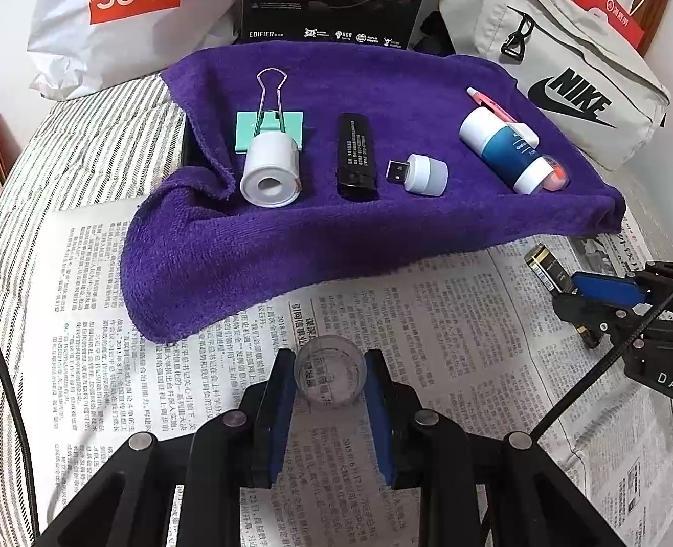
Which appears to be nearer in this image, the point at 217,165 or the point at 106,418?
the point at 106,418

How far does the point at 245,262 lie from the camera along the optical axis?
12.0 centimetres

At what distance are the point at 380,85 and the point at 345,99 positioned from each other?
54 millimetres

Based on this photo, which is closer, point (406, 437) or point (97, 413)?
point (406, 437)

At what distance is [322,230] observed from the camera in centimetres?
12.4

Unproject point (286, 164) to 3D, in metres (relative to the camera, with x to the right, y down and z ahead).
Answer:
(-0.024, -0.052, 0.143)

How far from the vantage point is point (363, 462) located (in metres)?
0.107

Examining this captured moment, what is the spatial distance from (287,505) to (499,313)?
14.1 centimetres

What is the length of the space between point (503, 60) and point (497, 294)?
12.15 inches

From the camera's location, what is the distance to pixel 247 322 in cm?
13.2

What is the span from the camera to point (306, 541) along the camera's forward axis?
0.086 m

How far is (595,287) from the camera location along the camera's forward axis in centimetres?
15.5

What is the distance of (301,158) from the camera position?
0.598ft

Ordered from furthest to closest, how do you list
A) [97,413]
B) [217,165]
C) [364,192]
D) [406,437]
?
1. [364,192]
2. [217,165]
3. [97,413]
4. [406,437]

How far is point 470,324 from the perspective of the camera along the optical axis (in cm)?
15.0

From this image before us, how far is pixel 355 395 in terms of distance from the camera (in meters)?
0.121

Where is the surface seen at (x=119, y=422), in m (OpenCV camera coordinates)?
(-0.089, 0.061, 0.096)

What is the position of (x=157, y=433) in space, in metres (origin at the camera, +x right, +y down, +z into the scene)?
(-0.071, 0.064, 0.099)

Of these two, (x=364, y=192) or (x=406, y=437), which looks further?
(x=364, y=192)

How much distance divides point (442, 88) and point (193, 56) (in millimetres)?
243

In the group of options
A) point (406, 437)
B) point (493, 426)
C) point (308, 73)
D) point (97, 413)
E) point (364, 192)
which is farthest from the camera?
point (308, 73)

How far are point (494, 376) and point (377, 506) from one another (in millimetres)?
83
